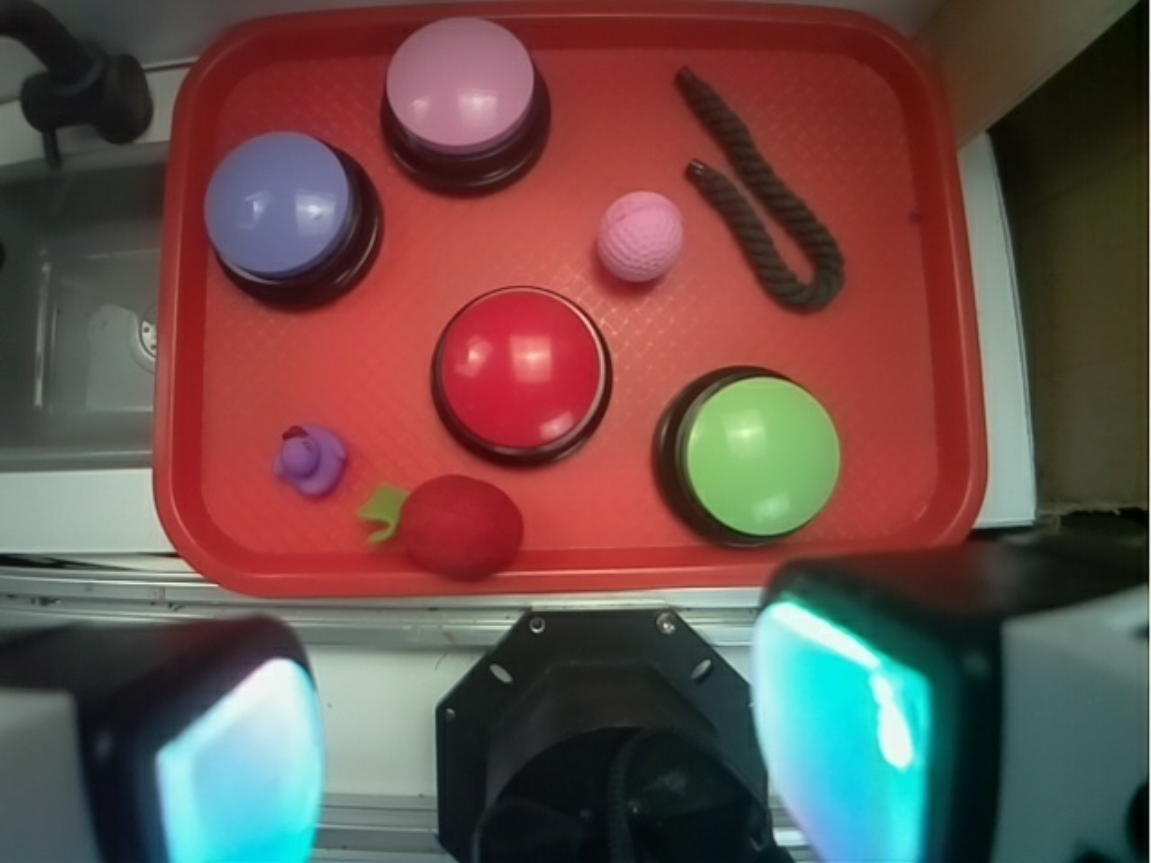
Hit the red plastic tray at <900, 270> from its right side, as seen in the image: would it move toward the picture's middle? Yes.
Looking at this photo's reflection in a mirror, which side of the picture is the red plastic tray at <900, 270> on, right or left? Left.
After a quarter turn to the right, which edge would the lavender-blue button at <288, 211> be closer to, the top or bottom? Top.
Suppose a robot drags the lavender-blue button at <288, 211> a little to the right. Relative to the image, is that away from the centre or toward the centre? Toward the centre.
Should I tell someone to clear more table space for the small light-pink crocheted yarn ball at <641, 238> than for the red-domed button at <524, 374>? No.
